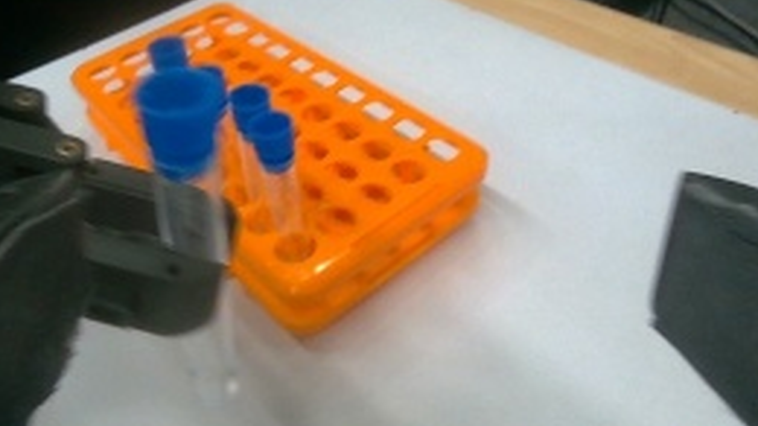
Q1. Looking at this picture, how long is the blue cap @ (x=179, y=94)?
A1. At full length, the blue cap @ (x=179, y=94) measures close to 0.022 meters.

